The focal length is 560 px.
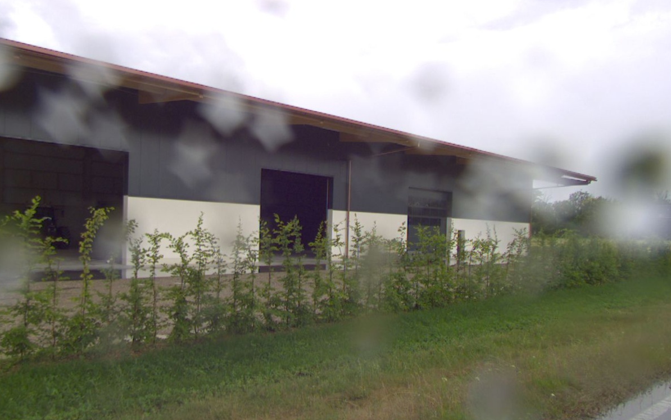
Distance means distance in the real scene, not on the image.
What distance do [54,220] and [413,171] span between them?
85.8 ft

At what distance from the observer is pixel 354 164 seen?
36.3 m

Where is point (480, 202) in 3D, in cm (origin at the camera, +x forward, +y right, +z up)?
(4835, 1175, 55)

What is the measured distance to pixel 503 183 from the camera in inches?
2023

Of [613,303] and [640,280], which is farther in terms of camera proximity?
[640,280]

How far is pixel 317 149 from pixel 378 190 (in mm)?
6239

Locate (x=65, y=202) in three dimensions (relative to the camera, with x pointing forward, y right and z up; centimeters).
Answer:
(4309, -2203, 67)

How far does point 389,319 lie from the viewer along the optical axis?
420 inches

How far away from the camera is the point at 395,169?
1559 inches

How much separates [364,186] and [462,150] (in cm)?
665

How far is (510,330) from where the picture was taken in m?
11.0

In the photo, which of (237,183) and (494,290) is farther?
(237,183)

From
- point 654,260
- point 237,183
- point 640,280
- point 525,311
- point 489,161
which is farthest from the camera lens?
point 489,161

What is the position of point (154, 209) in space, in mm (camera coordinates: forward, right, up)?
(25322, -8508, 52)

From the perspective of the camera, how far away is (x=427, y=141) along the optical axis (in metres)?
33.4

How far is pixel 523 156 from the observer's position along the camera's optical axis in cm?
4225

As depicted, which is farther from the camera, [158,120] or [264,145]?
[264,145]

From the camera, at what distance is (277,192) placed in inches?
2400

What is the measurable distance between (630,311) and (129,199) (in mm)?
19405

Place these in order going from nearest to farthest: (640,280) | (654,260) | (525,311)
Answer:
(525,311) < (640,280) < (654,260)

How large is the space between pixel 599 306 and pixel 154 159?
18710 mm

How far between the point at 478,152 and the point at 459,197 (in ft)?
27.6

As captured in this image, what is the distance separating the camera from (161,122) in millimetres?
25757
